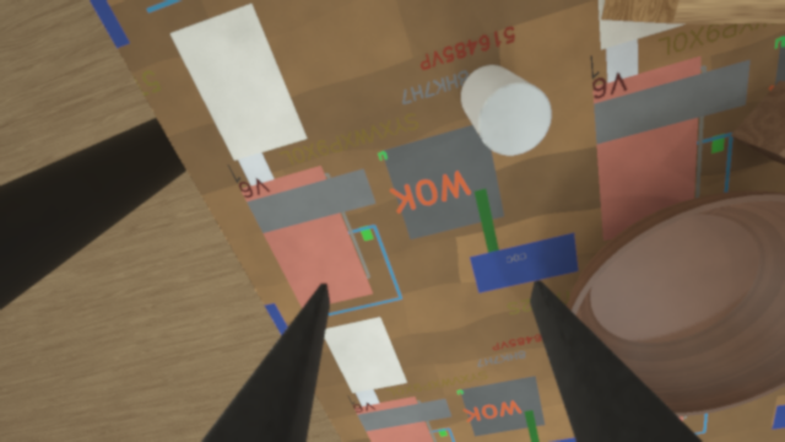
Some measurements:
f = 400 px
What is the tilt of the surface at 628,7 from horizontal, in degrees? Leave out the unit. 90
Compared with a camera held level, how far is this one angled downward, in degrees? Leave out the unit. 62
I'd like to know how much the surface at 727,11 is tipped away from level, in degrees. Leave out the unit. 0
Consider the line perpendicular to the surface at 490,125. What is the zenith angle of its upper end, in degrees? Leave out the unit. 0
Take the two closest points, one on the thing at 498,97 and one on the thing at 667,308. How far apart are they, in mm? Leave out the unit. 78
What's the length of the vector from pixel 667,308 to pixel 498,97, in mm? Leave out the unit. 205
